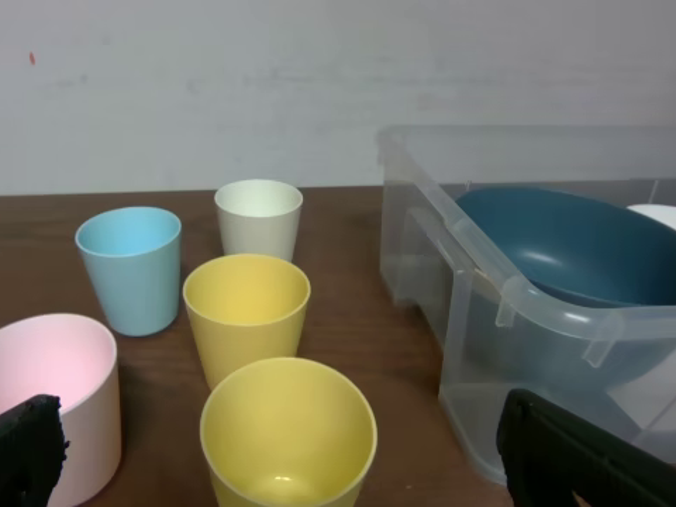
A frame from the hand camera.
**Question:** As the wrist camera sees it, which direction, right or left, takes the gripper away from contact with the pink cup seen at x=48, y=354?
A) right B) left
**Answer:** A

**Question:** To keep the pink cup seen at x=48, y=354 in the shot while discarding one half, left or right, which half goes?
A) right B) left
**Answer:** A

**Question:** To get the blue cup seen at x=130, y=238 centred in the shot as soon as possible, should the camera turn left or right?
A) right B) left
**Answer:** B

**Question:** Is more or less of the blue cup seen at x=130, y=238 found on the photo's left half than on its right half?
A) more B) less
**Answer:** A

